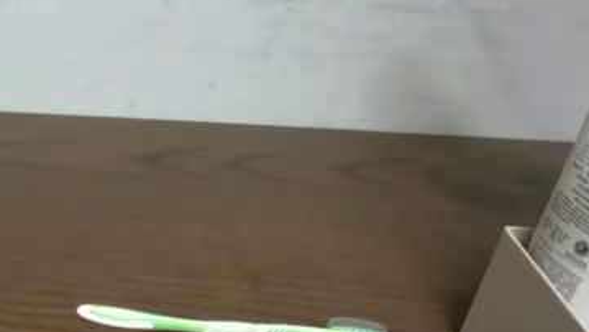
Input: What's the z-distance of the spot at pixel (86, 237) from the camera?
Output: 39.4 centimetres
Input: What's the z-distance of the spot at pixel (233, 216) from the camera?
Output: 45.2 centimetres
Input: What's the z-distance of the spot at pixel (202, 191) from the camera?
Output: 48.0 centimetres
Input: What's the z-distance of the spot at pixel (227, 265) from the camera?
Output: 39.1 centimetres
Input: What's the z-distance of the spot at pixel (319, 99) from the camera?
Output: 62.4 centimetres
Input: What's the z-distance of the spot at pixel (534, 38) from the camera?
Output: 63.3 centimetres
